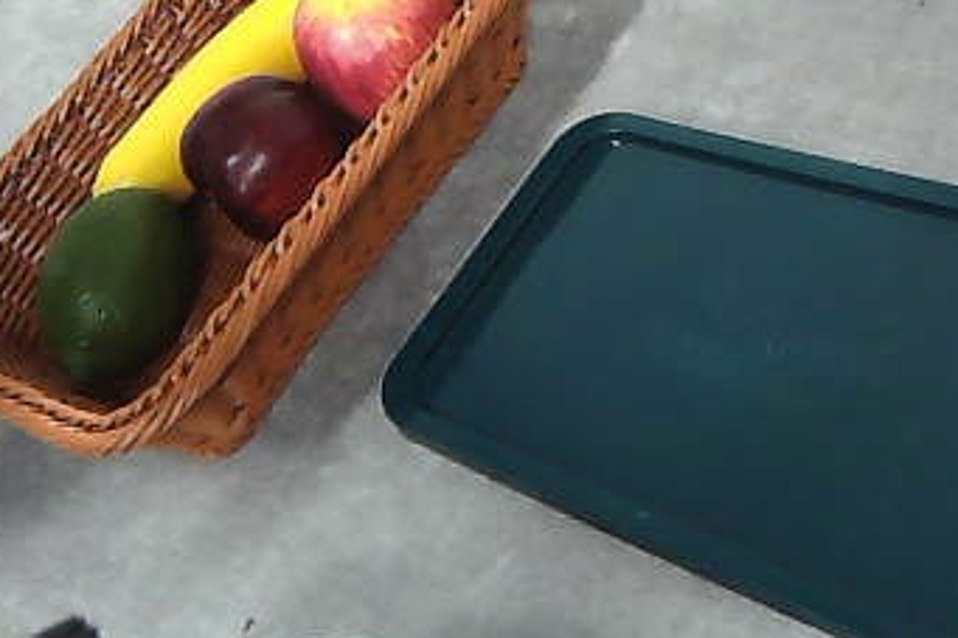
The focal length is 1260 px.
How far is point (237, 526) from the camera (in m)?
0.476
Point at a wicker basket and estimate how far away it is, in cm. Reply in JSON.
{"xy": [12, 257], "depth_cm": 56.7}
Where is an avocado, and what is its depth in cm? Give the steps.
Position in the image: (116, 279)
Endpoints: (44, 265), (185, 313)
Size in pixels = √((185 - 44)² + (313 - 265)²) = 149 px
Physical size ≈ 5.8 cm
Distance from the camera = focal length × physical size / size in pixels = 1260 × 5.8 / 149 = 49.0 cm
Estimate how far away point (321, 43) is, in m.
0.520
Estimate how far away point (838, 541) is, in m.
0.383
